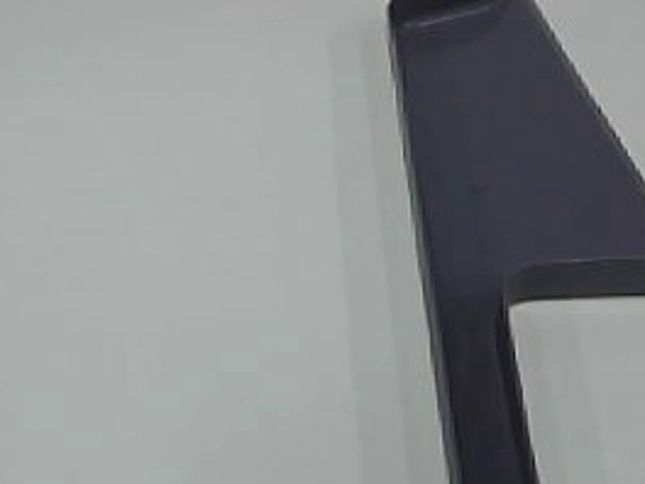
- I'd like the distance from the camera to the point at (265, 397). Use mm.
- Measured from the camera, the point at (265, 397) is 434 mm away.
- I'd like the distance from the camera to the point at (514, 441). Use mm.
- Measured from the camera, the point at (514, 441) is 416 mm away.
- I'd like the distance from the camera to the point at (504, 216). Use mm.
- Measured from the camera, the point at (504, 216) is 490 mm away.
- I'd like the distance from the camera to the point at (189, 385). Use mm.
- Measured from the camera, the point at (189, 385) is 437 mm away.
- I'd like the distance from the camera to the point at (494, 111). Use mm.
- Measured from the camera, the point at (494, 111) is 533 mm away.
